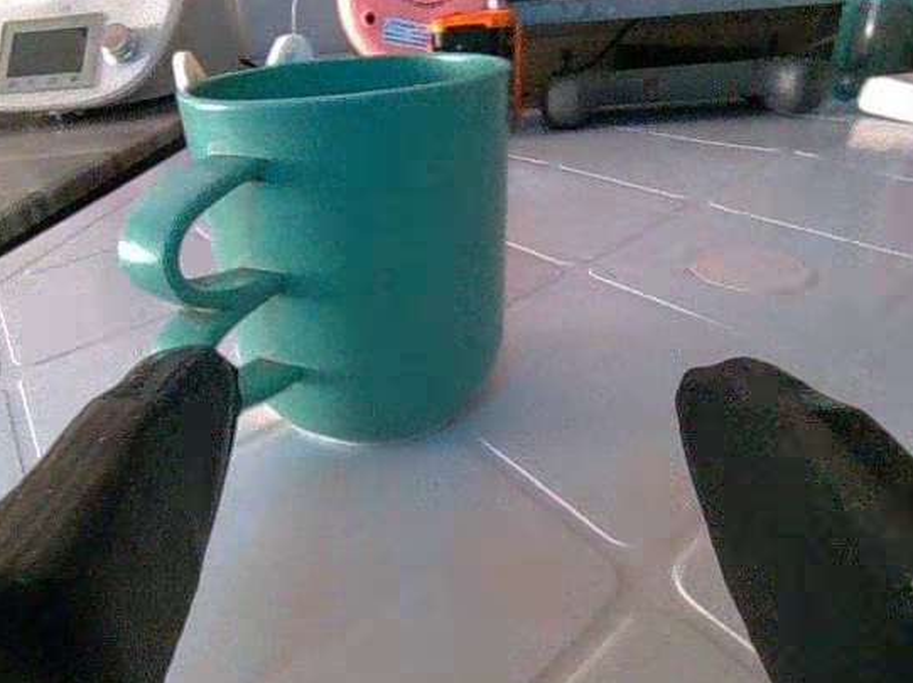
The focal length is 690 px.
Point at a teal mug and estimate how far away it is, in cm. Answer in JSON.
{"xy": [345, 177], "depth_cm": 14.5}
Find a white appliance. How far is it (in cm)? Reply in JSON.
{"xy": [53, 39], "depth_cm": 70.7}
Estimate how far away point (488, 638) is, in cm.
13.3
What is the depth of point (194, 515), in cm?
8.3
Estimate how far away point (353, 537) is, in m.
0.159
